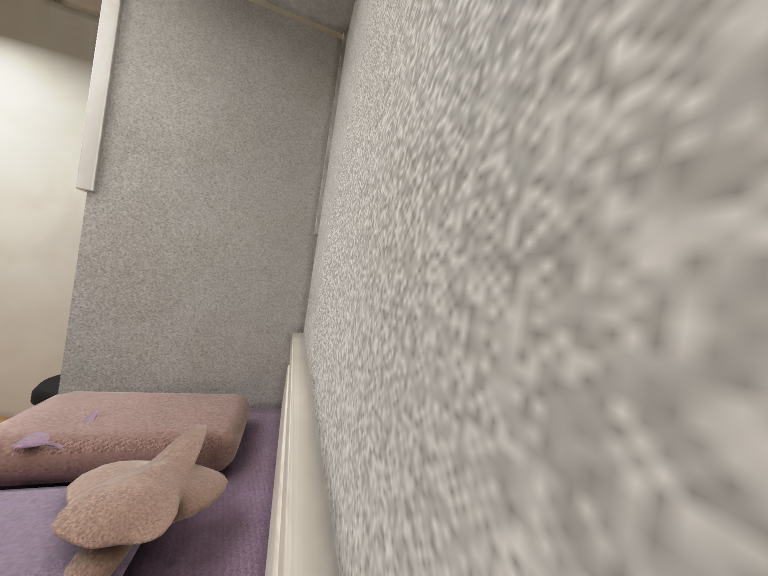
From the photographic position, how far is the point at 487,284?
4.69 inches

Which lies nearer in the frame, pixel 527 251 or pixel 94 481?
pixel 527 251

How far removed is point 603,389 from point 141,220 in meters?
1.504

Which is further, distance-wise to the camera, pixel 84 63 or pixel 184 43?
pixel 84 63

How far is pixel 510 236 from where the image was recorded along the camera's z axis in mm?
110

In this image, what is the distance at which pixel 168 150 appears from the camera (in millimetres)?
1141

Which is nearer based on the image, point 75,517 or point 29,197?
point 75,517

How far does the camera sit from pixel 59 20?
1.808m

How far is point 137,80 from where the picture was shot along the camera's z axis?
43.29 inches

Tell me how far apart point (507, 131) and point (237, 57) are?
1.575 m

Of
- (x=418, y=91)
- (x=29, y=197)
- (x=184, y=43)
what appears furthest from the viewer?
(x=29, y=197)

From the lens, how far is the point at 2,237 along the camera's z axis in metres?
1.774

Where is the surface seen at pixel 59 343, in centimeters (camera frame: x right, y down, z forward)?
(-218.7, 37.4, 188.4)

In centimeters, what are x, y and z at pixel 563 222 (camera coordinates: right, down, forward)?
(5.7, -2.1, 8.9)

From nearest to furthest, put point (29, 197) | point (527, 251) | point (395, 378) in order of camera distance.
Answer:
point (527, 251) < point (395, 378) < point (29, 197)

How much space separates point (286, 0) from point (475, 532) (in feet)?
5.887

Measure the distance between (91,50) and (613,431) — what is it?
314.0 cm

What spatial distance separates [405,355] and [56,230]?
2779 millimetres

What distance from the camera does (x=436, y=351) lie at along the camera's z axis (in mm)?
151

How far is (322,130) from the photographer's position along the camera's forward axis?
1.320 m

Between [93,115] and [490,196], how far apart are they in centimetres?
158.8

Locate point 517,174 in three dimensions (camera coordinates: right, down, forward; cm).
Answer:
(5.3, -4.5, 11.1)

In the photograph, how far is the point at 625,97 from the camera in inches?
2.99
